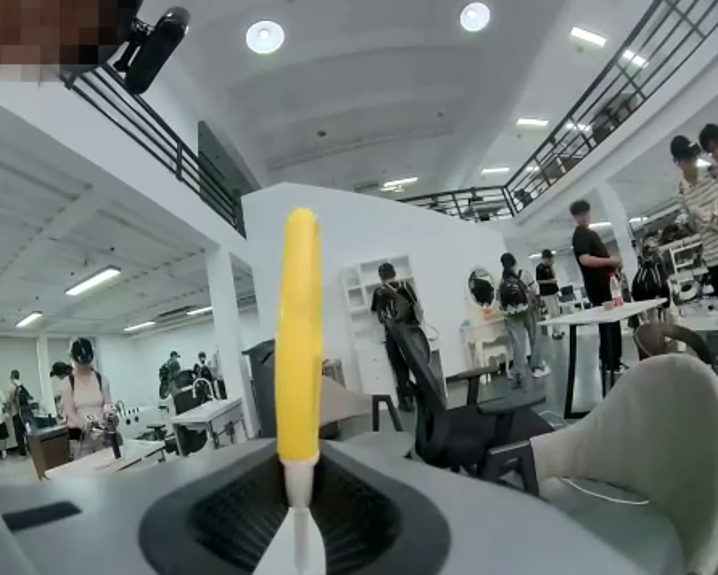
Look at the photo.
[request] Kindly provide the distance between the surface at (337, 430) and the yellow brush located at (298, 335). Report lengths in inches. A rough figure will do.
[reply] 98 in.
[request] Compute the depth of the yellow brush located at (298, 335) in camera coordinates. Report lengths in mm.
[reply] 73 mm.
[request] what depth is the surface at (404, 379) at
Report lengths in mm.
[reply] 2560 mm.
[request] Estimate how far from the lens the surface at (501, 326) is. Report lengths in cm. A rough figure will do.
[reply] 305 cm.
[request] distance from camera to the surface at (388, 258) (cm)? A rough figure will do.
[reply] 342 cm.
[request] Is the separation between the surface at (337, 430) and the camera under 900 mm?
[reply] No.
